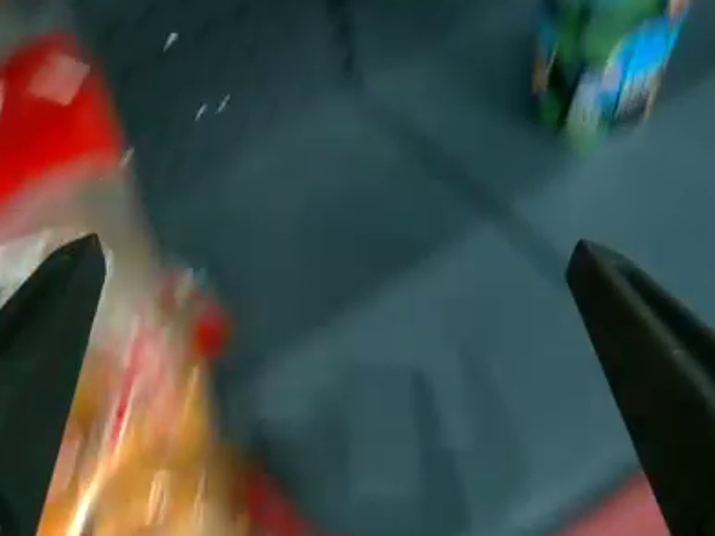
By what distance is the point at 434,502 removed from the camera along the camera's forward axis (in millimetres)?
264

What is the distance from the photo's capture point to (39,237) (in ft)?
0.706

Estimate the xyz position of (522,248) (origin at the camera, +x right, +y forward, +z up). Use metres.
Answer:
(0.086, 0.333, 0.009)

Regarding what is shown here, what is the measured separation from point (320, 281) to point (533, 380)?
12.1cm

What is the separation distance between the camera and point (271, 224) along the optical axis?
366 mm

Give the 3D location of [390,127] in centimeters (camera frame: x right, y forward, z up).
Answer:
(2.0, 39.9, 9.0)

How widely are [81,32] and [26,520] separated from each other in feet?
0.936

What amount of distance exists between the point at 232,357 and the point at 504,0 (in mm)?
325

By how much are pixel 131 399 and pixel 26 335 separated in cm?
13.2

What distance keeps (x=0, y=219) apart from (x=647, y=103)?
0.334m

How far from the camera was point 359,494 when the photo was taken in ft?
0.885

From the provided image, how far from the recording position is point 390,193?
0.368 m

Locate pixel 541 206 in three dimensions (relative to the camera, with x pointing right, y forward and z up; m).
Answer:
(0.100, 0.348, 0.033)

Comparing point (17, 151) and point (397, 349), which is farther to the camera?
point (397, 349)

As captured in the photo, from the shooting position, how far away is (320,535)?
26.1cm

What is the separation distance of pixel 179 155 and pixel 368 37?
0.148 meters

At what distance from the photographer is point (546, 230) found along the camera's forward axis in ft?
1.111

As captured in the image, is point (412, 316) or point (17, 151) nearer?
point (17, 151)

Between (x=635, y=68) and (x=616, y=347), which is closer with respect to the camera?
(x=616, y=347)

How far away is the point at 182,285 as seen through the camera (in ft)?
1.060

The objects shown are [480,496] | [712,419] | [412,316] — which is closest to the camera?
[712,419]

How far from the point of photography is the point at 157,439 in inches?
8.46

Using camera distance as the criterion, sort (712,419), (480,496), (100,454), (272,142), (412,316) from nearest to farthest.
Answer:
1. (712,419)
2. (100,454)
3. (480,496)
4. (412,316)
5. (272,142)
